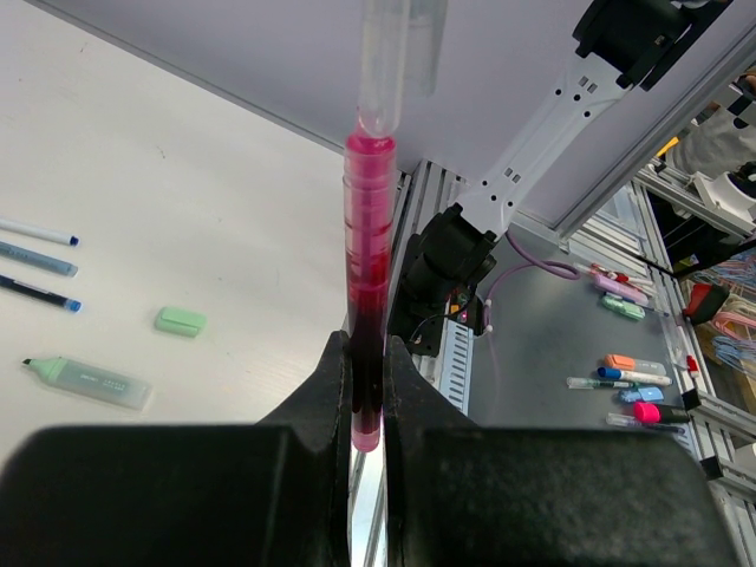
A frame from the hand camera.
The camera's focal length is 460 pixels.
If the robot grabbed at the view's centre and missed the loose light-green cap seen at (181, 320), on which side of the loose light-green cap seen at (181, 320) did that attempt land, right or left?
=> Right
With 12 o'clock as straight ahead, which is closer to the direction of the loose light-green cap seen at (181, 320) for a viewer in front of the camera looking back at it: 3 o'clock or 9 o'clock?
=> 3 o'clock
